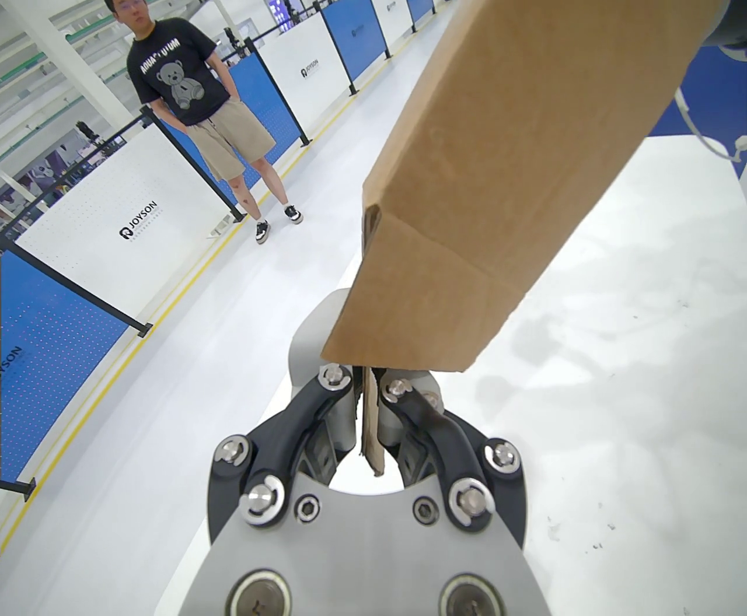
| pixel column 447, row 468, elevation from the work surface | 0.275 m |
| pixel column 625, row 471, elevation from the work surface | 0.000 m |
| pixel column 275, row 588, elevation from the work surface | 0.295 m |
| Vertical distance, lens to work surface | 0.351 m |
